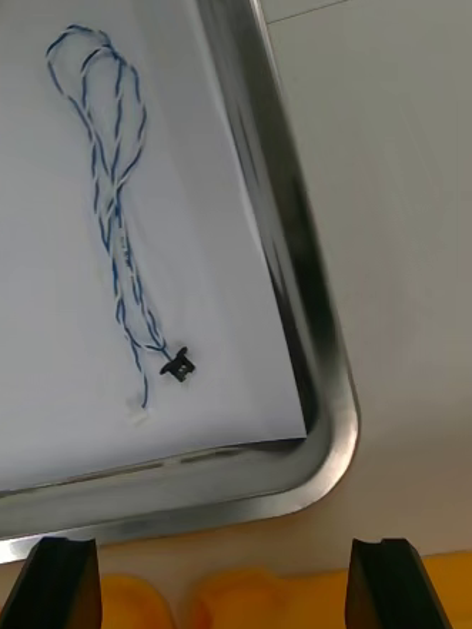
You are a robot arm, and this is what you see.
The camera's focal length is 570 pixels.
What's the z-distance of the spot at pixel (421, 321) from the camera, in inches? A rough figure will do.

The depth is 9 inches.

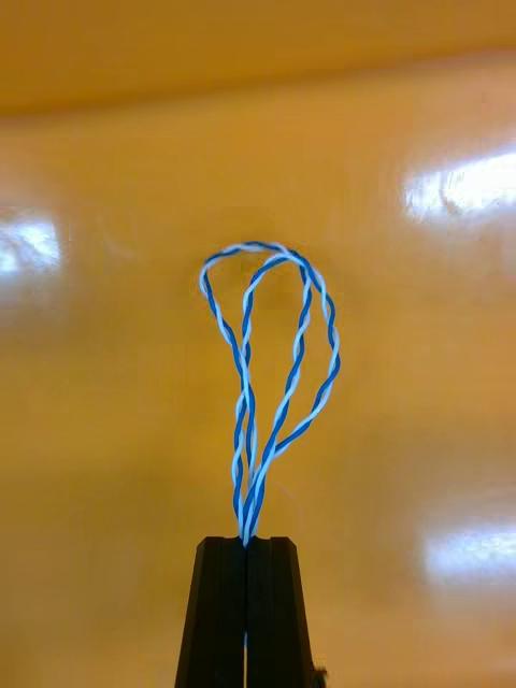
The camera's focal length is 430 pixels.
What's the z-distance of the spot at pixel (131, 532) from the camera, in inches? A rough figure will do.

The depth is 6 inches.

